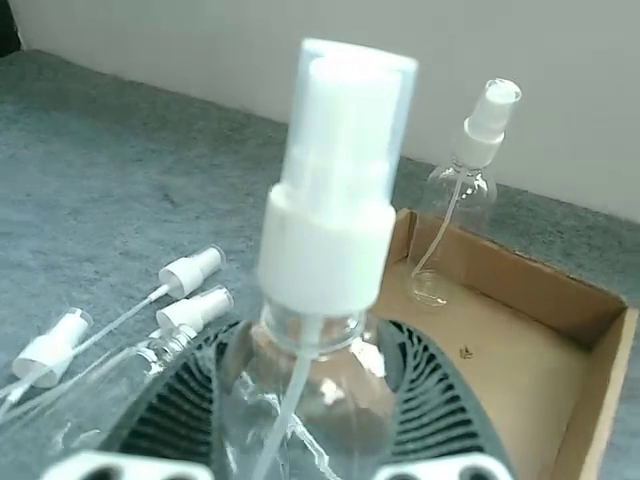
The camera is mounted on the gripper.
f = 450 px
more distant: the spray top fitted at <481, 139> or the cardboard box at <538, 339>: the cardboard box
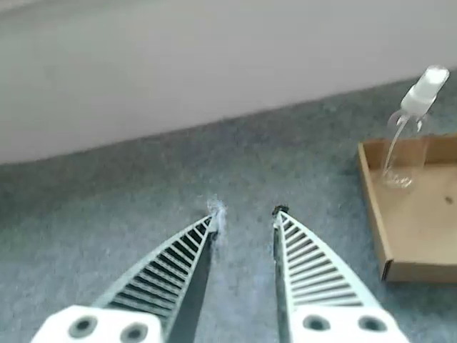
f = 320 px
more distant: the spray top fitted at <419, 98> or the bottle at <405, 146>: the bottle
